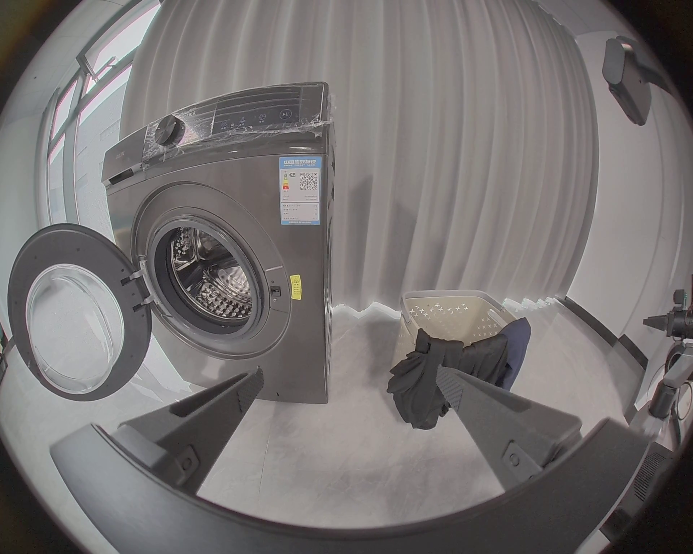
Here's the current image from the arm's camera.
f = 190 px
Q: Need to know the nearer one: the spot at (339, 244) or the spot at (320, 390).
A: spot at (320, 390)
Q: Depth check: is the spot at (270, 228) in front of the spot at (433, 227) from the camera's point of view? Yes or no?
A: yes
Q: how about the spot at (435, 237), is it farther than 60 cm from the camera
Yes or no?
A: yes
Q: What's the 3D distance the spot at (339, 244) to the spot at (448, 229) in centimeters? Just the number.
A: 56.6
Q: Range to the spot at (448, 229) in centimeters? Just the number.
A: 86.9
